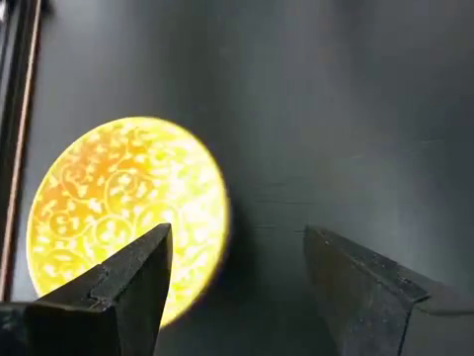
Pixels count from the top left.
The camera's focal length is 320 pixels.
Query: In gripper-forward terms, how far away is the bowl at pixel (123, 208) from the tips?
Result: Approx. 105 millimeters.
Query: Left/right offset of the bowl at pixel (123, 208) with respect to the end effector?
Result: Left: 70 millimeters.
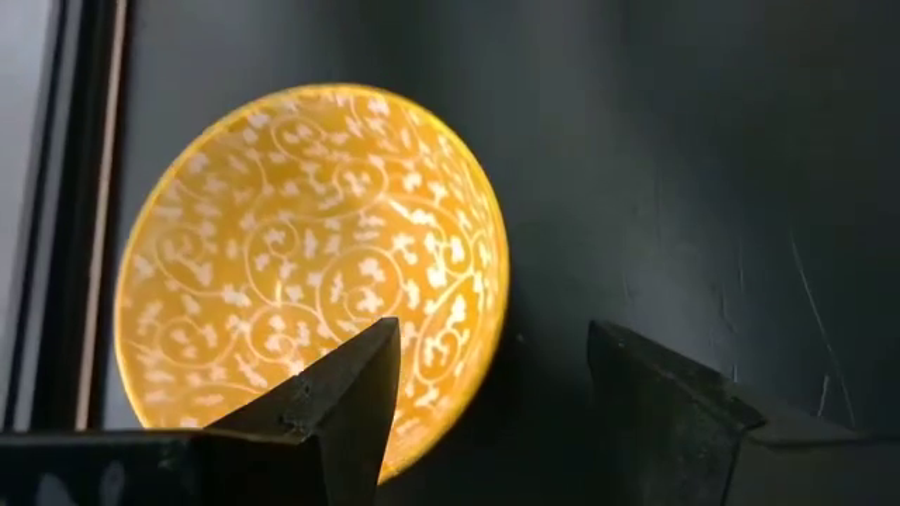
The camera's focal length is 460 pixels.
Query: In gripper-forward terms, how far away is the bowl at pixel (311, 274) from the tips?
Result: Approx. 66 millimeters.
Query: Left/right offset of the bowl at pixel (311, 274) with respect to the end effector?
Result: Left: 65 millimeters.
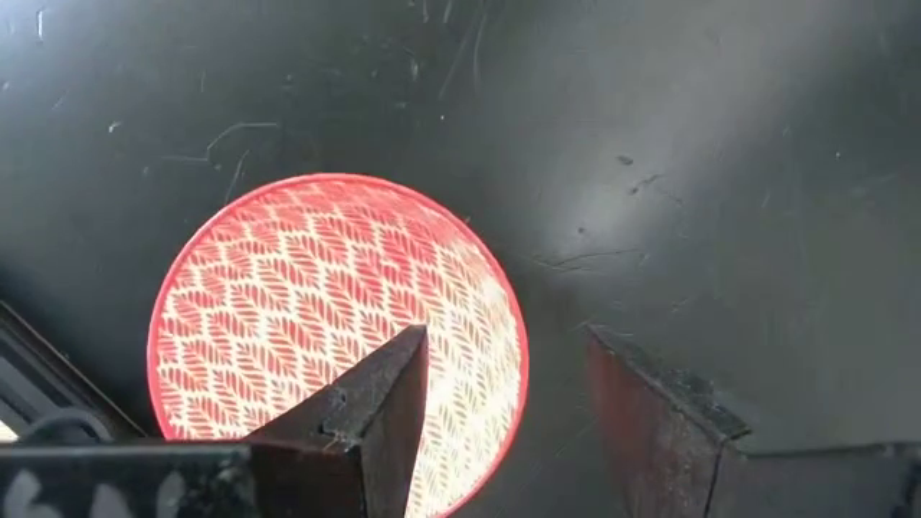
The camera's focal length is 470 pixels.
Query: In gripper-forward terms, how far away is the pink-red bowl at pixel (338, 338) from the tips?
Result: Approx. 70 millimeters.
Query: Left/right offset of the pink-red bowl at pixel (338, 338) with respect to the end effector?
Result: Left: 61 millimeters.
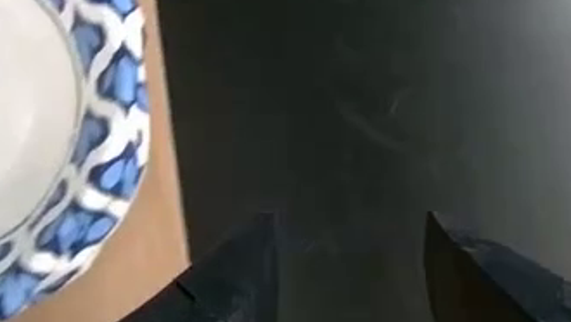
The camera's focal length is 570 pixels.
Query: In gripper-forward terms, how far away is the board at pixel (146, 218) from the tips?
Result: Approx. 146 millimeters.
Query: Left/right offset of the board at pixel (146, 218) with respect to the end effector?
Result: Left: 92 millimeters.
